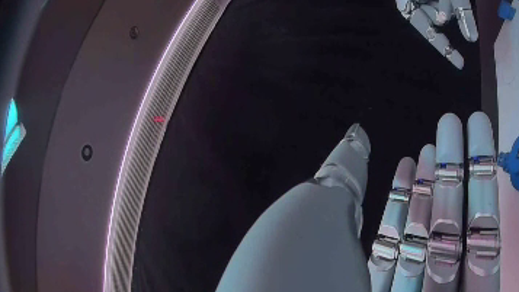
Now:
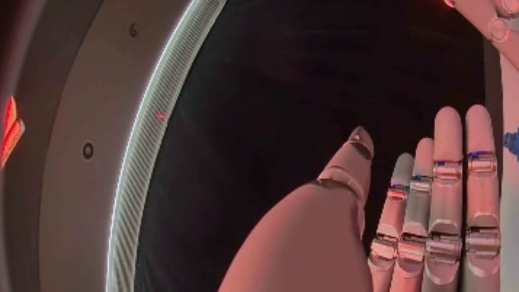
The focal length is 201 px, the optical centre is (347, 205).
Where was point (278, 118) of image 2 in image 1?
[277, 125]
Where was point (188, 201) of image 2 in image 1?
[186, 205]
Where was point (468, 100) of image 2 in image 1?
[468, 109]
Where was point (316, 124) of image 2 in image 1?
[314, 132]
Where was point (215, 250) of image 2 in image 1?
[214, 255]
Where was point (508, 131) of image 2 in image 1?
[502, 150]
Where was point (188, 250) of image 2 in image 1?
[186, 254]
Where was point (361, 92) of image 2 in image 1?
[359, 101]
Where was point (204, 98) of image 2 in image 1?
[203, 102]
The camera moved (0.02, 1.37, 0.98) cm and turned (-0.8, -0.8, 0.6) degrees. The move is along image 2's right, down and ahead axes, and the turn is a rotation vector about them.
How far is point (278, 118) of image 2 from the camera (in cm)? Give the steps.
Match in image 1: (277, 125)
Lens distortion: too large to triangulate
Depth by eye ≈ 70.5 cm
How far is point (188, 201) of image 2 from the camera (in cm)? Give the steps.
Match in image 1: (186, 205)
Lens distortion: too large to triangulate
Depth by eye ≈ 79.0 cm
